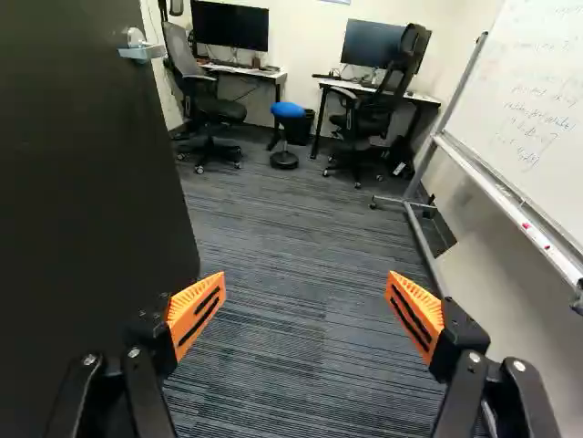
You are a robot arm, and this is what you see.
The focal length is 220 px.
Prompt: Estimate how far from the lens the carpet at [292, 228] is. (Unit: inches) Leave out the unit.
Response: 63.1

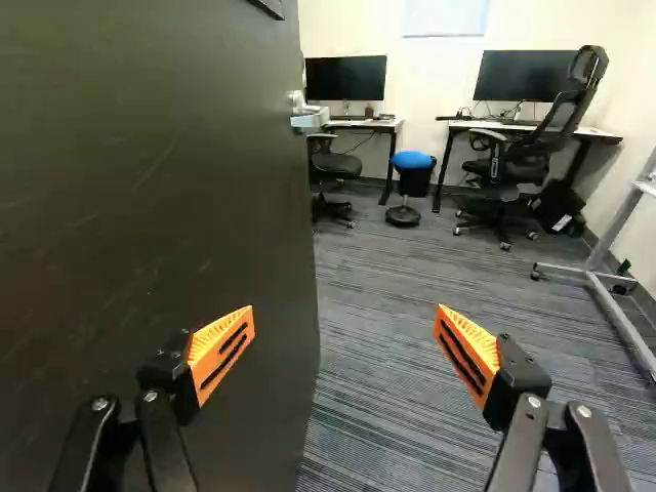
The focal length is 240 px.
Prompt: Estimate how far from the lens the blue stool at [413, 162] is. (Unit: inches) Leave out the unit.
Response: 72.1

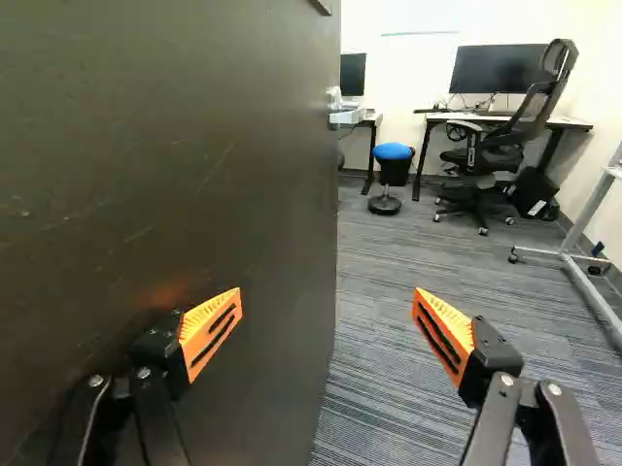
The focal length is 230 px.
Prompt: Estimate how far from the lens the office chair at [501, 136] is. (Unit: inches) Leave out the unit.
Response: 60.2

